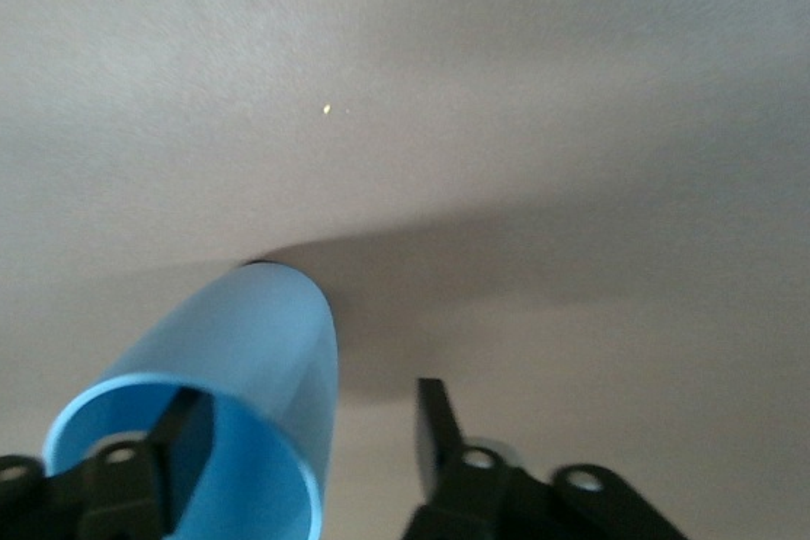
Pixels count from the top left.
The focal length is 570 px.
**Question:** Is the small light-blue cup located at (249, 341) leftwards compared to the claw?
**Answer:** yep

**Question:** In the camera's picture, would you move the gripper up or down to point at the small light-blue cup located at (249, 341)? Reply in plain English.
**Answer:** Per the wrist feed, pointing the jaws at the small light-blue cup located at (249, 341) needs a move up.

